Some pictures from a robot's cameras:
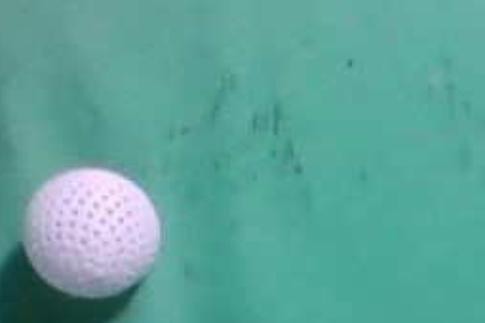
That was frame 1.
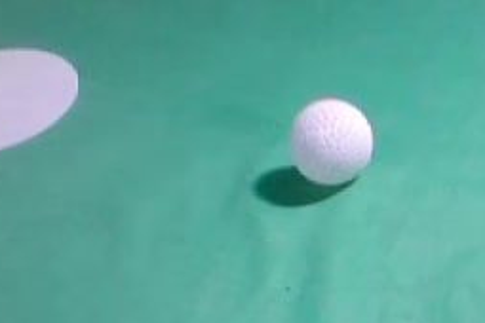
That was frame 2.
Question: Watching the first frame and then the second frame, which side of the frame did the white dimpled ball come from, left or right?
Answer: left

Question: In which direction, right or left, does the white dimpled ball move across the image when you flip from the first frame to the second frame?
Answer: right

